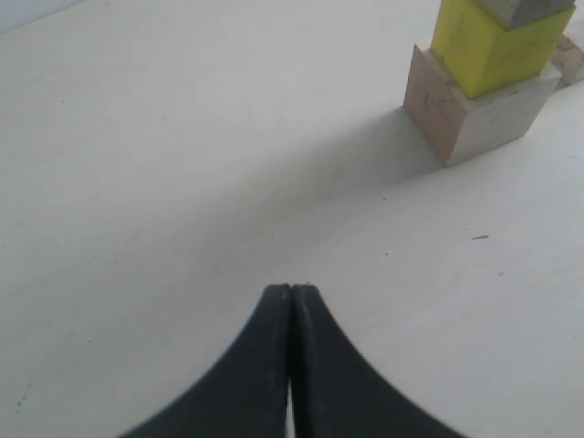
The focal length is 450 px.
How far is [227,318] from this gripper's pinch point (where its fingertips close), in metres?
0.26

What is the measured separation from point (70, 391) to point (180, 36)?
0.38 m

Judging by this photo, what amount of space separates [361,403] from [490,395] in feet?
0.98

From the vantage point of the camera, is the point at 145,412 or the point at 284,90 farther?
the point at 284,90

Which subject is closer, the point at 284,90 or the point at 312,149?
the point at 312,149

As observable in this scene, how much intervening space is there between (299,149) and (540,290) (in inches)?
9.11

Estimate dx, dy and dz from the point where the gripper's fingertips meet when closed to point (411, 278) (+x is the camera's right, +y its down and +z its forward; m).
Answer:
(0.096, 0.032, 0.240)

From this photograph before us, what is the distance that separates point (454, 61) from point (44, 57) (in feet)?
1.48

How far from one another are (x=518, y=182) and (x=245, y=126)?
255mm

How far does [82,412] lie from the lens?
34.1cm

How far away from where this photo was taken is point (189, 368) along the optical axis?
34.7cm

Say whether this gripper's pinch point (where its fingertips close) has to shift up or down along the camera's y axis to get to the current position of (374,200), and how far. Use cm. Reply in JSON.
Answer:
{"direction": "up", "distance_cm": 3.0}

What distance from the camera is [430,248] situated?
0.37m

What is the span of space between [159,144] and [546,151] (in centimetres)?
35.9

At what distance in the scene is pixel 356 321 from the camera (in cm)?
34.9

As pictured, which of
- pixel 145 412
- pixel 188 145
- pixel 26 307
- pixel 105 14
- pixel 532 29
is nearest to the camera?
pixel 532 29

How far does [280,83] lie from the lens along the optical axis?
469mm

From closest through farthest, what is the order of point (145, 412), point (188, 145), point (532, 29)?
point (532, 29) → point (145, 412) → point (188, 145)

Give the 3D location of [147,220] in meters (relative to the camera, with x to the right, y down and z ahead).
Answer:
(-0.130, 0.020, 0.411)

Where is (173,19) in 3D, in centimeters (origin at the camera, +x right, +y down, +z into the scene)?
(-13.6, -21.0, 53.1)

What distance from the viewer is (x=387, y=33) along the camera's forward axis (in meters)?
0.48

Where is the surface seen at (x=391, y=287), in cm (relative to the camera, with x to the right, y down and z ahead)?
(8.0, 7.1, 35.8)

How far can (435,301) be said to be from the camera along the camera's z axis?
1.147 feet

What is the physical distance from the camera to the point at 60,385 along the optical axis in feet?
1.15

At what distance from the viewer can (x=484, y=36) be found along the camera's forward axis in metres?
0.30

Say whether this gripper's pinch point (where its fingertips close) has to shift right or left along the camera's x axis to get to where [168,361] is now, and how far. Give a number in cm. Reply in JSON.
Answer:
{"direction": "left", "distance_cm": 9.6}
